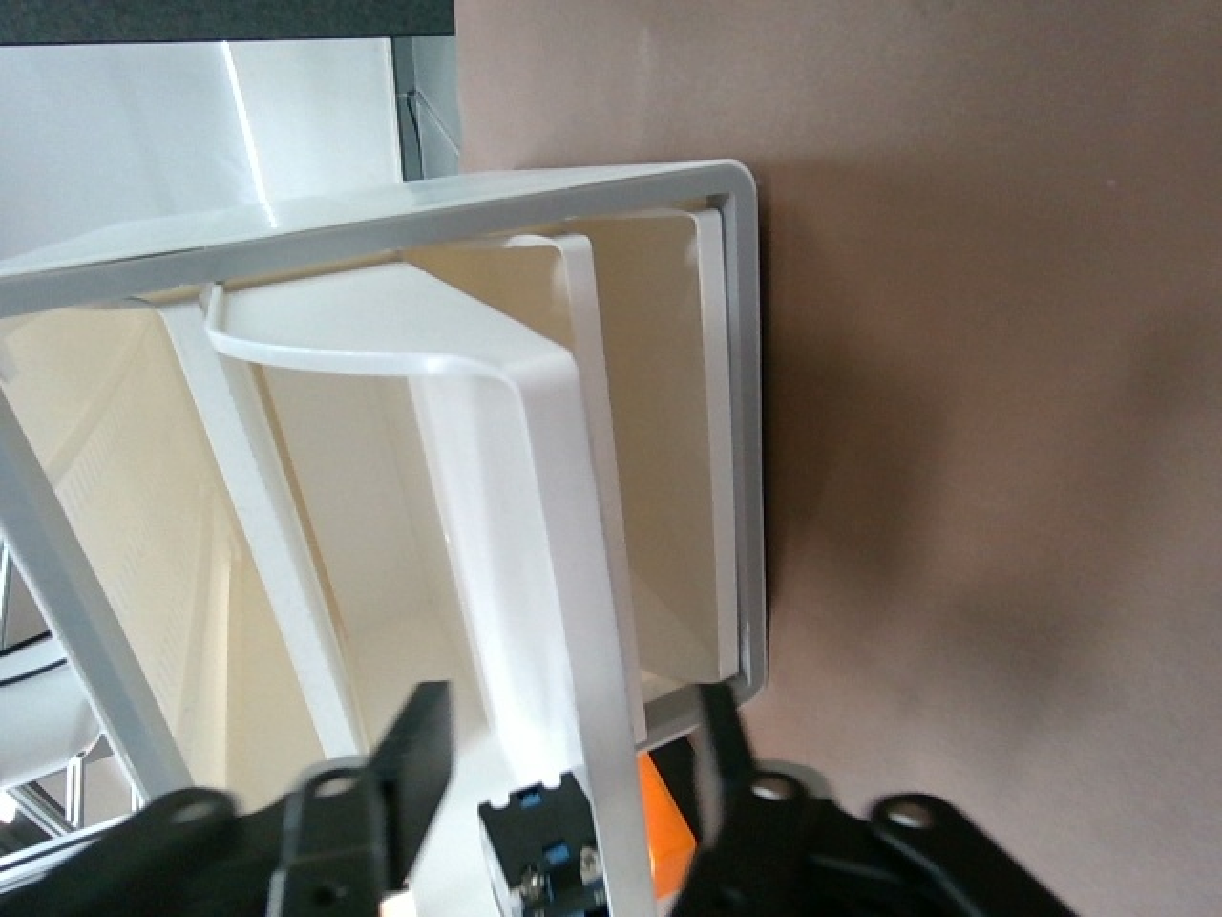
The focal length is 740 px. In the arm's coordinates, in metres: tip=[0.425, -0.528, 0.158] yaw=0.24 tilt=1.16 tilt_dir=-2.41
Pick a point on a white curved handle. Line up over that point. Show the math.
White curved handle: pixel (480, 411)
Spot straight below the gripper: (571, 746)
Error right in the picture ≈ -0.017 m
Error up in the picture ≈ 0.077 m
Picture right, in the arm's axes = (cos(yaw), sin(yaw)) = (cos(0.24), sin(0.24)) = (0.971, 0.238)
Picture up, in the arm's axes = (-sin(yaw), cos(yaw)) = (-0.238, 0.971)
Move = error right · picture right + error up · picture up = -0.017 · (0.971, 0.238) + 0.077 · (-0.238, 0.971) = (-0.035, 0.071) m
Target = tip + move = (0.425, -0.528) + (-0.035, 0.071) = (0.390, -0.457) m
Distance to move = √((-0.035)² + 0.071²) = 0.079 m
Lined up before the move (within 0.02 m)? 0.079 ≥ 0.02, so no
